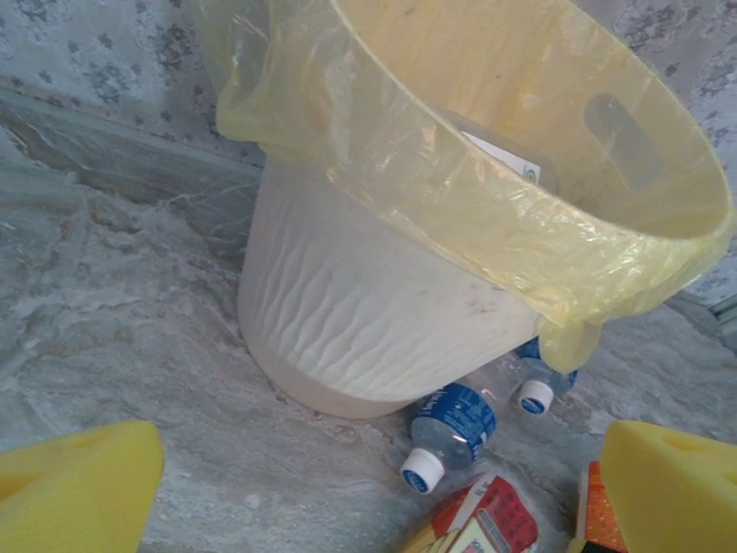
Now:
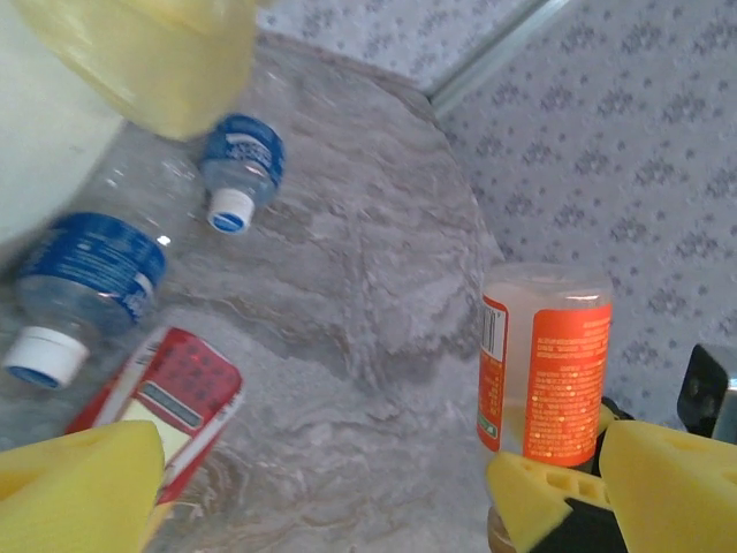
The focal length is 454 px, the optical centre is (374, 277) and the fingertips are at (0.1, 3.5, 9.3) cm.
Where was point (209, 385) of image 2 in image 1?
[517, 527]
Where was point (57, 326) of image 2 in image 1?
[432, 452]
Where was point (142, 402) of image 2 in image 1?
[478, 522]
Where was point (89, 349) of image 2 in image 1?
[445, 473]
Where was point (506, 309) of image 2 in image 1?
out of view
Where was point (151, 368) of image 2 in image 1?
[484, 499]
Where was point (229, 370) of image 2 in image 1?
[531, 522]
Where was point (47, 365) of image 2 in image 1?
[426, 475]
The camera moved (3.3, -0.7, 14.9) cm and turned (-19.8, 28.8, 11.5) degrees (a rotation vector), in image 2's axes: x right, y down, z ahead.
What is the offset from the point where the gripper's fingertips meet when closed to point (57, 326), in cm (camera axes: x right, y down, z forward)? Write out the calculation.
Match in image 1: (432, 452)
Lens distortion: small
Corrected for the turn = (432, 452) rotated by (19.8, -28.8, -11.5) degrees = (217, 298)
Shift in x = 217 − 57 = 160 px
Pixels from centre = 217 − 374 = -157 px
Depth = (focal length × move right − pixels from centre × move ahead) ÷ shift = (454 × 3.3 − (-157) × 14.9) ÷ 160 = (1498.2 − (-2339.3)) ÷ 160 = 3837.5 ÷ 160 = 24.0 cm
Right of the camera ≈ -17.0 cm
Down from the camera ≈ 2.7 cm
Offset = (right, down, depth) − fingertips = (-17.0, 2.7, 24.0) − (0.1, 3.5, 9.3) = (-17.1, -0.8, 14.7) cm
Between the fingers? no
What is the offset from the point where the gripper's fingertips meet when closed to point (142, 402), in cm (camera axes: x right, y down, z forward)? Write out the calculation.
Match in image 1: (478, 522)
Lens distortion: small
Corrected for the turn = (478, 522) rotated by (19.8, -28.8, -11.5) degrees = (273, 343)
Shift in x = 273 − 142 = 131 px
Pixels from centre = 273 − 374 = -101 px
Depth = (focal length × move right − pixels from centre × move ahead) ÷ shift = (454 × 3.3 − (-101) × 14.9) ÷ 131 = (1498.2 − (-1504.9)) ÷ 131 = 3003.1 ÷ 131 = 22.9 cm
Right of the camera = (x − centre x) × depth ÷ focal length = (142 − 374) × 22.9 ÷ 454 = -11.7 cm
Down from the camera = (y − centre y) × depth ÷ focal length = (402 − 277) × 22.9 ÷ 454 = 6.3 cm
Offset = (right, down, depth) − fingertips = (-11.7, 6.3, 22.9) − (0.1, 3.5, 9.3) = (-11.8, 2.8, 13.6) cm
Between the fingers? no
